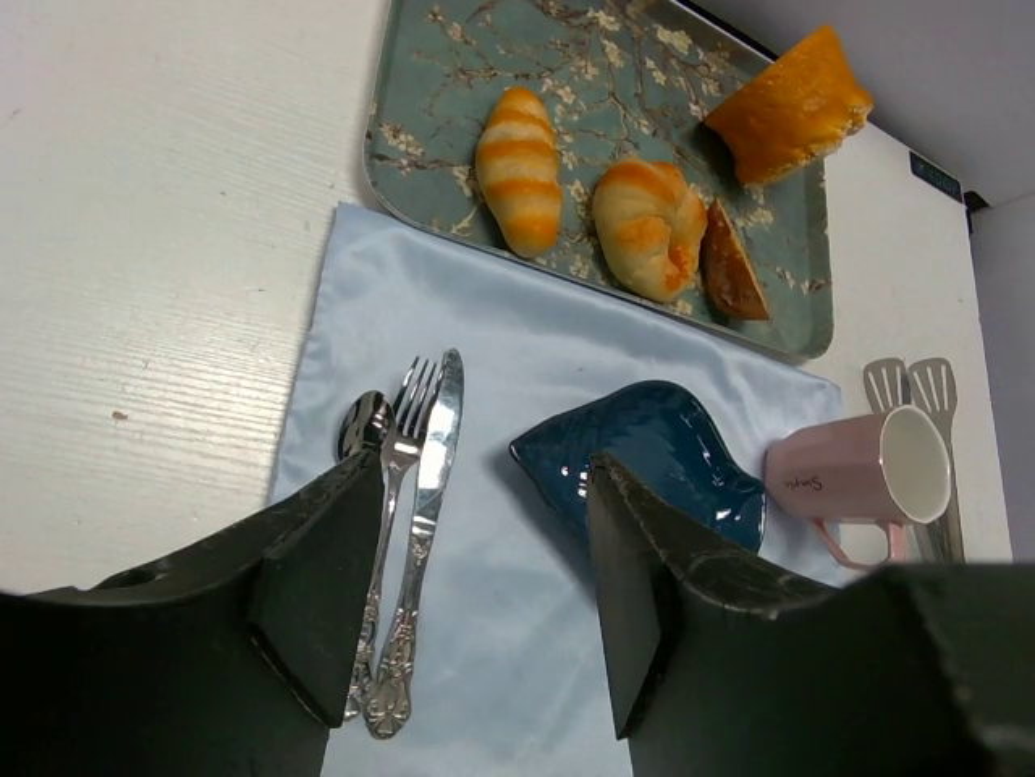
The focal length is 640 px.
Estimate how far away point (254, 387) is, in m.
0.35
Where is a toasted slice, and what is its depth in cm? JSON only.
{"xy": [731, 284], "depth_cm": 50.5}
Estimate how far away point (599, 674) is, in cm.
41.5
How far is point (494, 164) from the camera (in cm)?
42.3
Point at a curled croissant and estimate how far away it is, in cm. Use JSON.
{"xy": [652, 219], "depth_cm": 46.1}
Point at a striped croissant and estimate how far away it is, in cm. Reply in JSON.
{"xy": [515, 157], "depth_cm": 42.1}
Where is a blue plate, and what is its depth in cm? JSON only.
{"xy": [652, 424], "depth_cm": 44.5}
